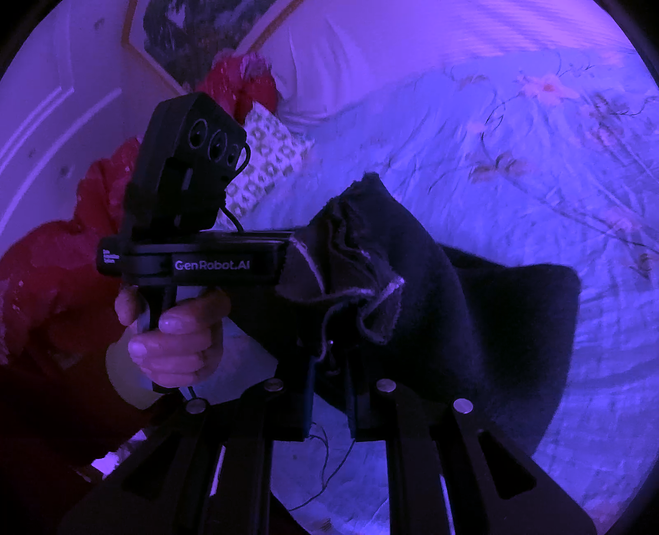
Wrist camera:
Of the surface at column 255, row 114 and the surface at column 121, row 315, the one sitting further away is the surface at column 255, row 114.
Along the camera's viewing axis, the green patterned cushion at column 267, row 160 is 61.3 centimetres out.
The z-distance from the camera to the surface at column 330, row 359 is 10.2 centimetres.
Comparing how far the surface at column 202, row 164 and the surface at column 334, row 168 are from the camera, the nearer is the surface at column 202, row 164.
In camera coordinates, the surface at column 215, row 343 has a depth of 16.6 centimetres.
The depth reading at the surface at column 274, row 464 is 15.5 centimetres.
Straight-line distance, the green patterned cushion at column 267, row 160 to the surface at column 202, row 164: 54.3 centimetres.
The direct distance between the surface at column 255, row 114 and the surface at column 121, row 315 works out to 68.8 centimetres.
